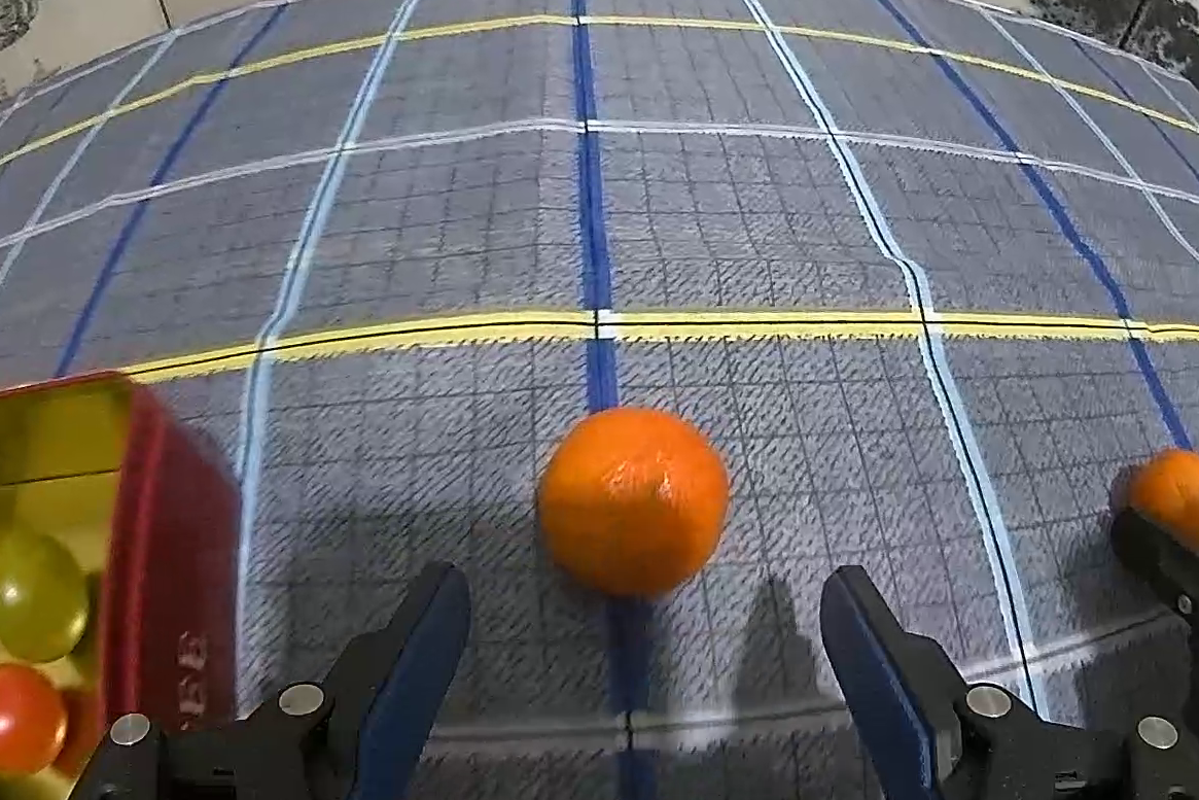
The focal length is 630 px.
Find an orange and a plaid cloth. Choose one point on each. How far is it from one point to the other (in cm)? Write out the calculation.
Orange: at (633, 499), depth ≈ 12.2 cm
Plaid cloth: at (744, 224), depth ≈ 21.0 cm
Difference across the image ≈ 8.9 cm
Depth difference = 21.0 - 12.2 = 8.8 cm
Straight-line distance = sqrt(difference across the image^2 + depth difference^2) = sqrt(8.9^2 + 8.8^2) = 12.5 cm
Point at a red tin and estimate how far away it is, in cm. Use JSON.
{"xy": [173, 533], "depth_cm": 11.0}
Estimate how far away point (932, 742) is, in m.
0.067
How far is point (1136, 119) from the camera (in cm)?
31.7
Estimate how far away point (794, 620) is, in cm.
14.1
